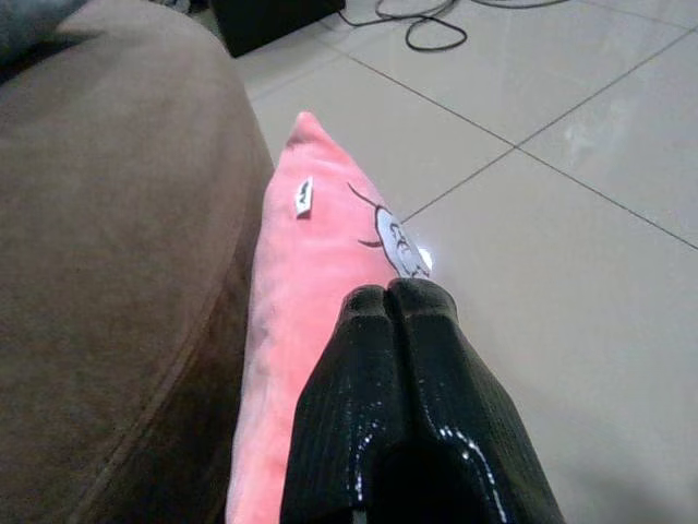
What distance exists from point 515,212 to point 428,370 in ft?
2.437

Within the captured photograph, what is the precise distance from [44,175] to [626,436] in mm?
612

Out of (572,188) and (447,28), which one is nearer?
(572,188)

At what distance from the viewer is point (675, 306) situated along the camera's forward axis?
0.602 m

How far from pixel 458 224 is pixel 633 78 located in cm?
53.0

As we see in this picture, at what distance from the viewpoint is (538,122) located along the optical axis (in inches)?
34.47

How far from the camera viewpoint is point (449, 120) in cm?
91.3

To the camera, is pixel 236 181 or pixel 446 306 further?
pixel 236 181

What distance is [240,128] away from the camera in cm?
39.1

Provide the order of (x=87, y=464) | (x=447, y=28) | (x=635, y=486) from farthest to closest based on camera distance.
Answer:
(x=447, y=28) → (x=635, y=486) → (x=87, y=464)

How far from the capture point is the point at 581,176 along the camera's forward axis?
780 millimetres

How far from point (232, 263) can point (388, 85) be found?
841mm

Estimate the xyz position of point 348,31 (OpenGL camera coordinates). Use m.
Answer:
(-0.006, 0.625, -1.212)

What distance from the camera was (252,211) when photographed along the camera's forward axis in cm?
33.1

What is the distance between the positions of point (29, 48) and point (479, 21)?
1061 millimetres

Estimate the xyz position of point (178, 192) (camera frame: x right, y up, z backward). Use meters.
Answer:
(-0.115, 0.046, -0.300)

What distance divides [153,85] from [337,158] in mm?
173

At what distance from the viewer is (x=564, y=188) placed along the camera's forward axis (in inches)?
30.22

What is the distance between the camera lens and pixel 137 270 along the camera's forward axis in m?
0.260

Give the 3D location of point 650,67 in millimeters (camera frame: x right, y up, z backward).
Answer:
(621, 403, -926)

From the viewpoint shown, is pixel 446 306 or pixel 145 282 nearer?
pixel 446 306

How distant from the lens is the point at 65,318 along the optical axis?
23.7 cm

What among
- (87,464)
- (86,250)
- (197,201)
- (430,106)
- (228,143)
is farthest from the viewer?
(430,106)
